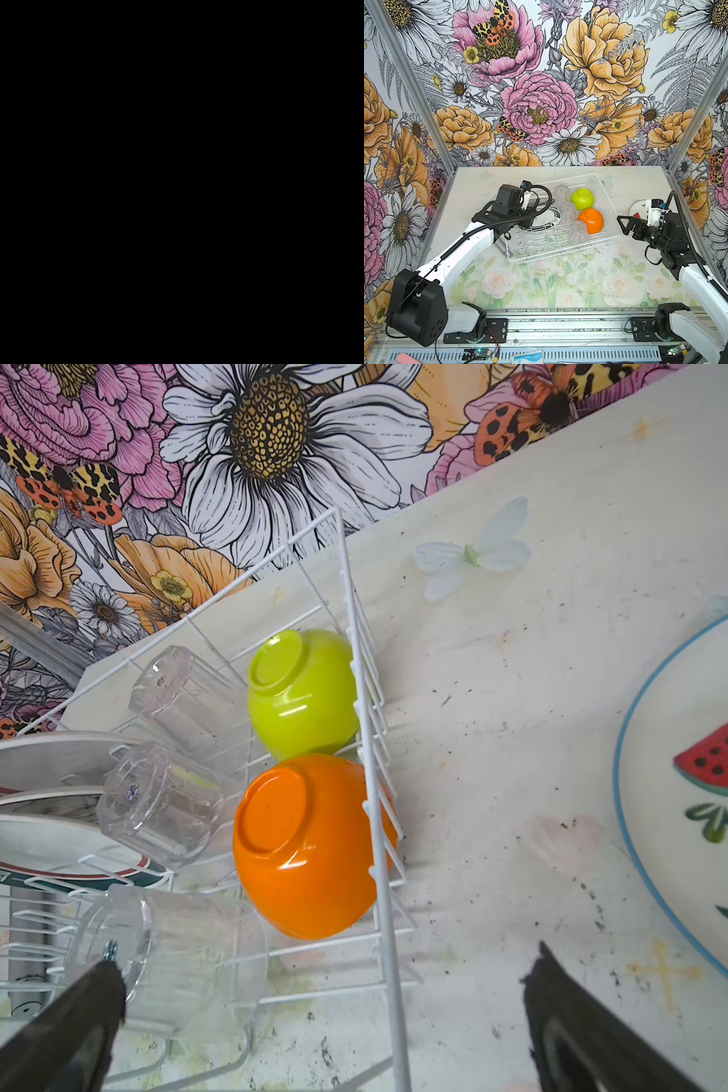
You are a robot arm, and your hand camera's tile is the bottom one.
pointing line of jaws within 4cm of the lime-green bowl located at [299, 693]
yes
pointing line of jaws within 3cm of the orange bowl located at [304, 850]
no
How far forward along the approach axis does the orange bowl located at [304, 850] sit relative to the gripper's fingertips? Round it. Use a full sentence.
The along-axis distance from the fingertips to the orange bowl located at [304, 850] works out to 12cm.
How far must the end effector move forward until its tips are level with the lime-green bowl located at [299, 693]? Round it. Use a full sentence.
To be level with the lime-green bowl located at [299, 693], the gripper must still advance 22cm.
